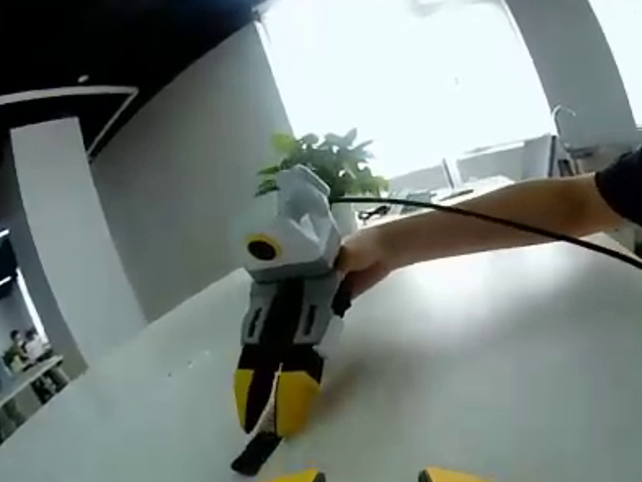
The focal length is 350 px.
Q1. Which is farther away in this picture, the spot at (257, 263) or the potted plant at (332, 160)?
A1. potted plant at (332, 160)

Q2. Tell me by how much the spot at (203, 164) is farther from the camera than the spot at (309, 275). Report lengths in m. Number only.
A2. 2.34

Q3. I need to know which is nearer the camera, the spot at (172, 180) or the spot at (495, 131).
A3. spot at (495, 131)

